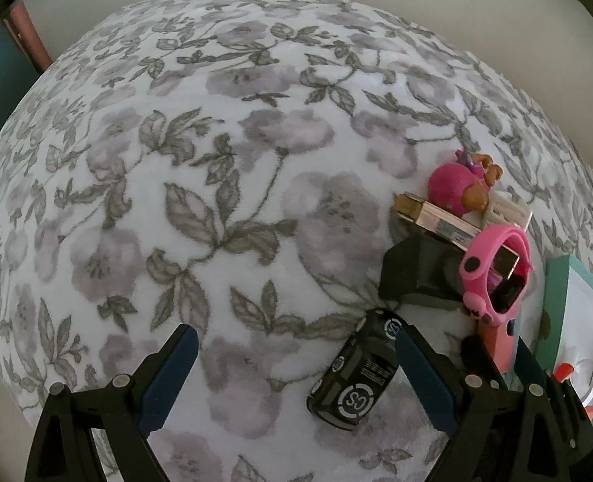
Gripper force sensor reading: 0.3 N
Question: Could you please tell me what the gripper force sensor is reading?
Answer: 0.3 N

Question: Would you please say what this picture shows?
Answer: It shows a robot gripper over a floral-patterned cloth with a cluster of small objects on the right side.

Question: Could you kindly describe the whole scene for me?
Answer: A surface is covered with a pale cloth printed with grey-purple flowers and leaves, and much of its left side is clear. Several small items, including pink and black ones, are gathered on the right. Dark gripper fingers reach in from the bottom edge.

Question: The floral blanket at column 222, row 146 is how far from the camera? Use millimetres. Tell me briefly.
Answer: Close to 171 mm.

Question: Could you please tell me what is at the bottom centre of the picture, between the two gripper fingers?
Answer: It is a small, dark, rounded object with light markings and a circular emblem.

